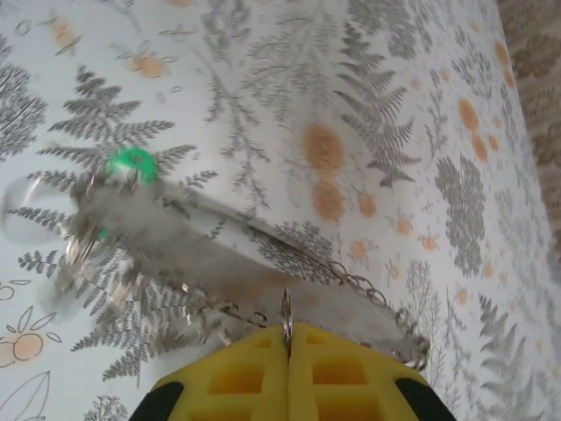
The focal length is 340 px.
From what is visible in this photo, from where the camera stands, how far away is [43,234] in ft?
0.51

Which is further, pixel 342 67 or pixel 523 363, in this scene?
pixel 523 363

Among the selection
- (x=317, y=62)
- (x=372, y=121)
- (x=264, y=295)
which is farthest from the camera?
(x=372, y=121)

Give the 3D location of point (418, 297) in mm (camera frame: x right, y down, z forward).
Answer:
(113, 73, 284)

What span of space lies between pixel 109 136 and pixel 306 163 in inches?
5.08

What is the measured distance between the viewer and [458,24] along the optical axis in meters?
0.44

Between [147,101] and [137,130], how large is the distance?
20mm

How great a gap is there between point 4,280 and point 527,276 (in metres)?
0.47

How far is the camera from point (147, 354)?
168 millimetres

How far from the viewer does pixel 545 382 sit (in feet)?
1.19

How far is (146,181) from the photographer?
0.18m

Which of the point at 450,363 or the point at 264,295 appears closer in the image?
the point at 264,295

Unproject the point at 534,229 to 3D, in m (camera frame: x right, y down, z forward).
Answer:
(0.318, 0.024, 0.428)

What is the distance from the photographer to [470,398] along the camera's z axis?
292 mm

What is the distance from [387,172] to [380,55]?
12.1 centimetres

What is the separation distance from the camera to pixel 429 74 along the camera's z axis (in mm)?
371

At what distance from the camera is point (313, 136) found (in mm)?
258

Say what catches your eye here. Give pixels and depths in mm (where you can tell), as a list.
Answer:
- keyring [355, 282]
- counter [394, 79]: 333 mm
- green key [134, 163]: 183 mm
